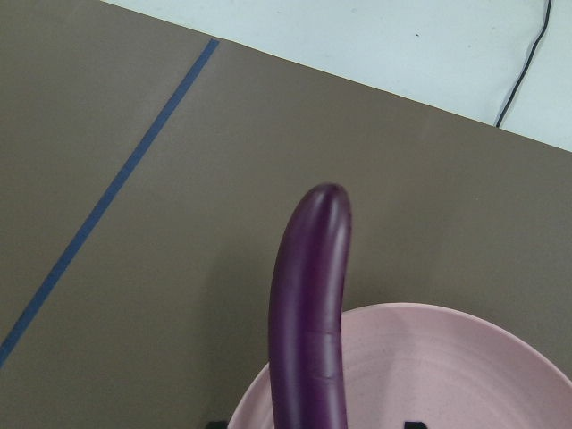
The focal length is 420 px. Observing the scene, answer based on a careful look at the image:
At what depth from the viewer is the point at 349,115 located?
1.115 ft

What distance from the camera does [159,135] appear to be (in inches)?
13.58

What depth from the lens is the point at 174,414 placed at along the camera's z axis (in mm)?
265

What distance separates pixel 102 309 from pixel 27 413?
7.9cm

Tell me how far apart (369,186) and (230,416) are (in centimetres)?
18.6

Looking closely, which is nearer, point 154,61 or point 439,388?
point 439,388

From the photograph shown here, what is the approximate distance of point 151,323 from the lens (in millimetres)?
288

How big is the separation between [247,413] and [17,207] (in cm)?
24.2

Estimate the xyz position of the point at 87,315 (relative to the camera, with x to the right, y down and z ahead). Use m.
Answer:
(-0.140, 0.070, 0.292)

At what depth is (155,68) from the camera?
1.227 feet

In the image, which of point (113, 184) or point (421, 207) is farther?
point (113, 184)

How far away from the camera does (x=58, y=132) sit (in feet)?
1.159

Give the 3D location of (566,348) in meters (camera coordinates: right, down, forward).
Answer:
(0.179, 0.084, 0.265)

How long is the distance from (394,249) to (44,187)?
10.94 inches

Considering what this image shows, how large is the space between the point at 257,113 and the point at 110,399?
238mm

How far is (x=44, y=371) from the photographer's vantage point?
28.0cm

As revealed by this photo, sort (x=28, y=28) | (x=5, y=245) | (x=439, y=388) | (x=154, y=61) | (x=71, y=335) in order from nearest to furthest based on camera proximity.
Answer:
1. (x=439, y=388)
2. (x=71, y=335)
3. (x=5, y=245)
4. (x=154, y=61)
5. (x=28, y=28)

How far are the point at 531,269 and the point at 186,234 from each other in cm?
24.5

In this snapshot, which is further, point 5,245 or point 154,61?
point 154,61

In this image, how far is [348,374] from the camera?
256 mm

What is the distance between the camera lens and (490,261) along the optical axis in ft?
0.945

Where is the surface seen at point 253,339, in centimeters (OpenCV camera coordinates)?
(-2.2, 8.2, 28.0)

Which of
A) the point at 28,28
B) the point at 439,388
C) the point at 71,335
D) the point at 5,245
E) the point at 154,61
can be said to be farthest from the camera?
the point at 28,28
